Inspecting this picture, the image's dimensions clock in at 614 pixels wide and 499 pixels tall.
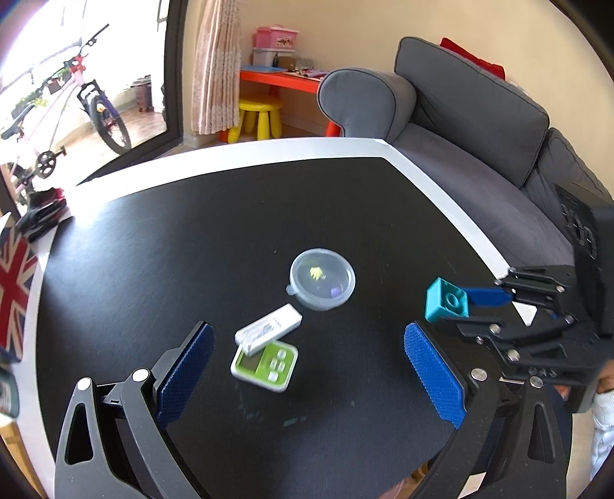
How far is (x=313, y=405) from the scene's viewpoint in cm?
16.3

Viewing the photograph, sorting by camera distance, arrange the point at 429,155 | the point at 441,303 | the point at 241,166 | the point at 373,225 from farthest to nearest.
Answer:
the point at 429,155
the point at 241,166
the point at 373,225
the point at 441,303

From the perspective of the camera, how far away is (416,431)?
0.507ft

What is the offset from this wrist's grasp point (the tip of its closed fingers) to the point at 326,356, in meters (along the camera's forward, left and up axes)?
(0.061, -0.015, -0.047)

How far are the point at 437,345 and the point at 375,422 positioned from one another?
0.12 metres

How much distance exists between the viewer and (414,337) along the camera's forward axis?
0.10m

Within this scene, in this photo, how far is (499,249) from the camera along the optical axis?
1.688 feet

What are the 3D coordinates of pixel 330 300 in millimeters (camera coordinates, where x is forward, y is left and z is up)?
(198, -18, -34)

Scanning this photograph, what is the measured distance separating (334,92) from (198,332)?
0.65 m

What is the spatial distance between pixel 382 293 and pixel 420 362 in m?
0.15

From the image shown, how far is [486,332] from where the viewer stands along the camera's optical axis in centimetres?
11.9

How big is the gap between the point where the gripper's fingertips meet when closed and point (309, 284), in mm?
81

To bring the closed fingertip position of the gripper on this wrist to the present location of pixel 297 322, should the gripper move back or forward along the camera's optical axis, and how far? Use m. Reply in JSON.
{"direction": "forward", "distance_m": 0.063}

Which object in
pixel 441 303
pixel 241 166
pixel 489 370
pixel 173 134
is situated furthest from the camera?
pixel 173 134

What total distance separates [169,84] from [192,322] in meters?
1.38

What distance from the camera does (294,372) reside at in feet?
0.58

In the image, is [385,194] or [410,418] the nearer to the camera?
[410,418]

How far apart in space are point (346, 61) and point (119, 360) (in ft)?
5.27

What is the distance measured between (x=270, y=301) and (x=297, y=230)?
9.8cm

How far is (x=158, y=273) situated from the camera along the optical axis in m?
0.21

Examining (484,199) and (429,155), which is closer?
(484,199)

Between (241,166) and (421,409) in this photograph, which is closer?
(421,409)

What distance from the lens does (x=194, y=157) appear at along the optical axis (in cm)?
34.5

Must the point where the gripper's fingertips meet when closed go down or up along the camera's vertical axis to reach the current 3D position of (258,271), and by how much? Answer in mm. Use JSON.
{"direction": "up", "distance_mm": 24}

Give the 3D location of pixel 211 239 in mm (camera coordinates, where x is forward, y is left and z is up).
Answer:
(246, 109, 23)

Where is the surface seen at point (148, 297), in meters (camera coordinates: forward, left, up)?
(0.189, 0.157, -0.036)

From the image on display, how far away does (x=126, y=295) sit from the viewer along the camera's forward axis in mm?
183
